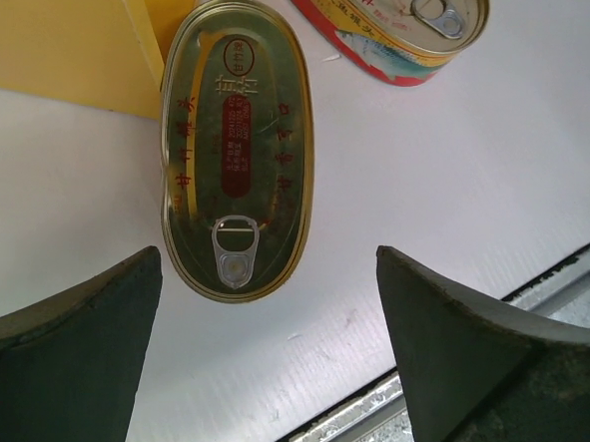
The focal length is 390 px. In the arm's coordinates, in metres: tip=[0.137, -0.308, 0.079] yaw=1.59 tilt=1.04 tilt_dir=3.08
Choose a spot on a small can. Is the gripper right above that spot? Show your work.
Small can: pixel (400, 22)
Spot straight below the gripper: (260, 260)
Gap right in the picture ≈ 0.074 m
Gap up in the picture ≈ 0.126 m
Picture right, in the arm's axes = (cos(yaw), sin(yaw)) = (cos(1.59), sin(1.59)) = (-0.019, 1.000)
Picture up, in the arm's axes = (-sin(yaw), cos(yaw)) = (-1.000, -0.019)
Move = gap right * picture right + gap up * picture up = 0.074 * (-0.019, 1.000) + 0.126 * (-1.000, -0.019) = (-0.127, 0.072) m
Goal = tip + move = (0.137, -0.308) + (-0.127, 0.072) = (0.010, -0.236) m
Length of the move = sqrt((-0.127)^2 + 0.072^2) = 0.146 m
Lined up (within 0.02 m)? 0.146 >= 0.02, so no
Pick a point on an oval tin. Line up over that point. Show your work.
Oval tin: pixel (238, 155)
Spot straight below the gripper: (260, 260)
Gap right in the picture ≈ -0.010 m
Gap up in the picture ≈ 0.050 m
Picture right, in the arm's axes = (cos(yaw), sin(yaw)) = (cos(1.59), sin(1.59)) = (-0.019, 1.000)
Picture up, in the arm's axes = (-sin(yaw), cos(yaw)) = (-1.000, -0.019)
Move = gap right * picture right + gap up * picture up = -0.010 * (-0.019, 1.000) + 0.050 * (-1.000, -0.019) = (-0.050, -0.011) m
Goal = tip + move = (0.137, -0.308) + (-0.050, -0.011) = (0.087, -0.319) m
Length of the move = sqrt((-0.050)^2 + (-0.011)^2) = 0.051 m
Lined up before moving (within 0.02 m)? 0.051 >= 0.02, so no
